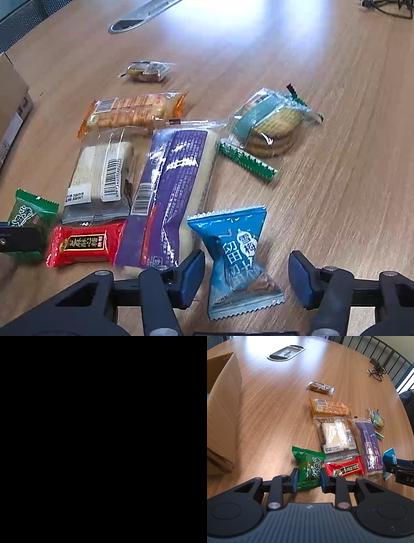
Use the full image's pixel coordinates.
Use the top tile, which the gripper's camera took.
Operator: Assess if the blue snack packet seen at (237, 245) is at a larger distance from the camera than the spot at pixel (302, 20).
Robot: nope
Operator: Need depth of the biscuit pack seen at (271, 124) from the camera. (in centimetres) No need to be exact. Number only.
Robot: 20
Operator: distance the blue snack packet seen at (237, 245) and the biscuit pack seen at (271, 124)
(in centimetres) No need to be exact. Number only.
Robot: 11
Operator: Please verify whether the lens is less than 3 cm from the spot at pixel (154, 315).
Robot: nope
